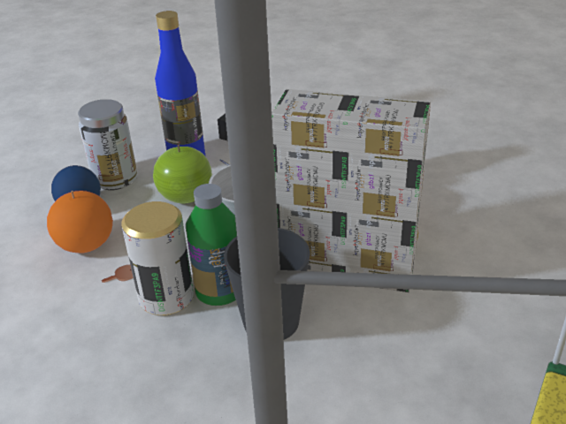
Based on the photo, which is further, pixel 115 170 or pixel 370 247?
pixel 115 170

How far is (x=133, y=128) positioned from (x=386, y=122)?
593 millimetres

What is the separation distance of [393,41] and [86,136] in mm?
729

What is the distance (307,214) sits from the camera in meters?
0.78

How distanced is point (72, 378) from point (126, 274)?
164 mm

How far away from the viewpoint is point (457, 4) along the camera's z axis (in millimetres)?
1577

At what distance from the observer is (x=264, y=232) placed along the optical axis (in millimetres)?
340

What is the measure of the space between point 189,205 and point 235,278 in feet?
0.97

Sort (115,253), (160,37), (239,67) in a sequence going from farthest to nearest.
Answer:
1. (160,37)
2. (115,253)
3. (239,67)

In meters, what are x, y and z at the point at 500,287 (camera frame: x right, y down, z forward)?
(0.096, 0.033, 0.299)

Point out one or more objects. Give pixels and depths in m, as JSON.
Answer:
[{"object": "box", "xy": [351, 177], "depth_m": 0.732}, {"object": "jar", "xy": [108, 143], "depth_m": 0.953}, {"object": "bottle", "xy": [177, 88], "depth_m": 0.972}, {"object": "can", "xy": [158, 257], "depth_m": 0.735}]

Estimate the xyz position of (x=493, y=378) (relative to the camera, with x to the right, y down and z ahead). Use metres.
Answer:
(0.217, 0.172, 0.699)

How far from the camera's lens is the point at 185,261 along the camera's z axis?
30.20 inches

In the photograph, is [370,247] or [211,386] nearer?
[211,386]

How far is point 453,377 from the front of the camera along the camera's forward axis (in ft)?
2.30

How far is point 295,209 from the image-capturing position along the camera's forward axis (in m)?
0.78

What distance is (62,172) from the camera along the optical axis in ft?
3.05

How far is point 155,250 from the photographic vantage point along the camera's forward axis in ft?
2.39
